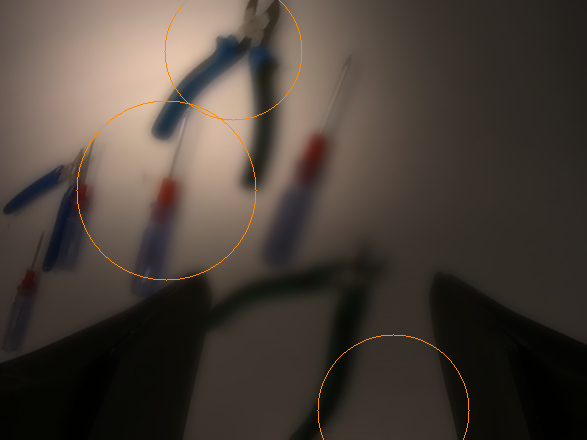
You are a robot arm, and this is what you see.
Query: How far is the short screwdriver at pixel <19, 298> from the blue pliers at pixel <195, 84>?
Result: Estimated: 0.281 m.
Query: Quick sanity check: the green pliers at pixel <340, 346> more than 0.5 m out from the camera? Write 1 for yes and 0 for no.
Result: 0
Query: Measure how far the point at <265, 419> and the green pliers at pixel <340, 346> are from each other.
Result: Close to 0.092 m.
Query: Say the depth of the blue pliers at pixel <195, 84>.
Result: The blue pliers at pixel <195, 84> sit about 0.406 m away.
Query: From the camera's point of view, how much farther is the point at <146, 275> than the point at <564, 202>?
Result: Depth difference is 0.128 m.
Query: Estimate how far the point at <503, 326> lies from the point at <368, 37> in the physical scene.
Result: About 0.298 m.
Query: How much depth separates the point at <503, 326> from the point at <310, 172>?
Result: The gap is 0.257 m.
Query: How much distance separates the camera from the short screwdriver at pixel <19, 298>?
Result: About 0.490 m.
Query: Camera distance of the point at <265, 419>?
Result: 0.372 m or so.
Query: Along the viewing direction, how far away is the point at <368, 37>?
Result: About 0.350 m.
